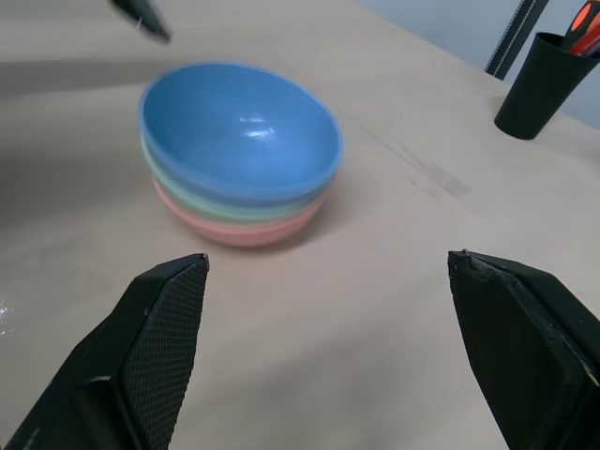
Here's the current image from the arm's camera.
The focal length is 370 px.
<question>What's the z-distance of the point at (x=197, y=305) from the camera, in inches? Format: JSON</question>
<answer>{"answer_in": 3.7}</answer>
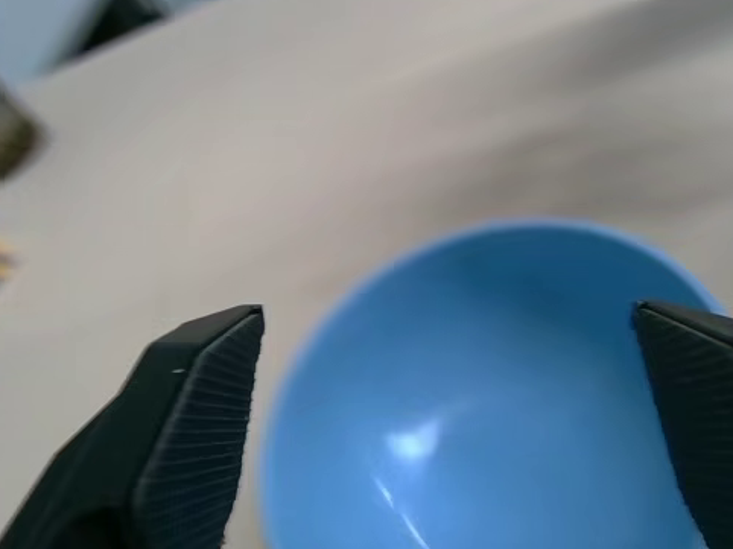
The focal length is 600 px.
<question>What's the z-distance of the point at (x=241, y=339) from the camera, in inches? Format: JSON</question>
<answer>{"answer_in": 3.6}</answer>
